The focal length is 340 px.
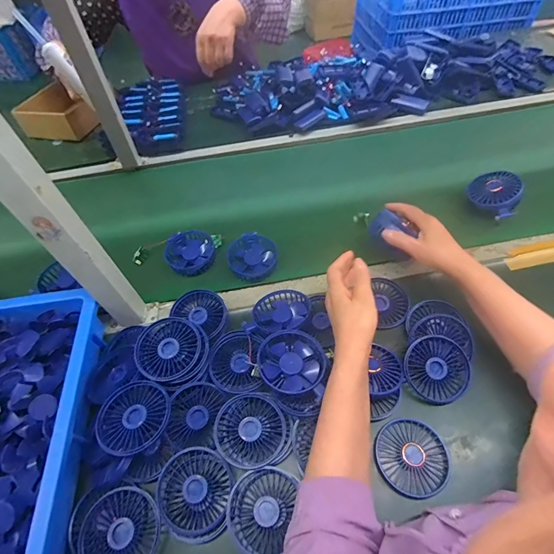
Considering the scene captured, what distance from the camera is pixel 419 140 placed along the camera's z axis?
839mm

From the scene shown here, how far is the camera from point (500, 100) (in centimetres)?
84.8

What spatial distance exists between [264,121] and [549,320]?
70.7 centimetres

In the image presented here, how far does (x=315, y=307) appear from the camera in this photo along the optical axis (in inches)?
20.42

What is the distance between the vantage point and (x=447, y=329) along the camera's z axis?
0.51 meters

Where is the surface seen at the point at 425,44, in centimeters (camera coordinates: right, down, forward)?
(39.0, -60.9, 90.0)

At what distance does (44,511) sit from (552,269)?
787mm

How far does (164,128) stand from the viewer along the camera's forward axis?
2.708 ft

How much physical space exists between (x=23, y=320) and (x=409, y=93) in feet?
3.12

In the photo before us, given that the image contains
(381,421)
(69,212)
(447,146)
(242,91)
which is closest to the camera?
(69,212)

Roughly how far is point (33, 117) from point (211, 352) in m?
0.83

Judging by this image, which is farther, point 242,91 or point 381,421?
point 242,91

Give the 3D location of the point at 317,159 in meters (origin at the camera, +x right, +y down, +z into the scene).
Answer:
(0.098, -0.282, 0.829)

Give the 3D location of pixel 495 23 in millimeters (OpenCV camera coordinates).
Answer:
(843, -979, 1327)

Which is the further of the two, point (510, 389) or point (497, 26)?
point (497, 26)

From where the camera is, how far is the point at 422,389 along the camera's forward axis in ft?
1.53

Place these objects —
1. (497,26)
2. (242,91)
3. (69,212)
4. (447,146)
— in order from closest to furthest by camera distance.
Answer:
(69,212) < (447,146) < (242,91) < (497,26)

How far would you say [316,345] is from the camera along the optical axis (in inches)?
18.53

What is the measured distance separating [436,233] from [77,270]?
1.616 feet

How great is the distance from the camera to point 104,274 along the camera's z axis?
17.63 inches

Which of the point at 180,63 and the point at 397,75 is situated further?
the point at 180,63

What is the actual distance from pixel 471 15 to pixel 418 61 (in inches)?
27.37

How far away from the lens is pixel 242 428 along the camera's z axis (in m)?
0.43
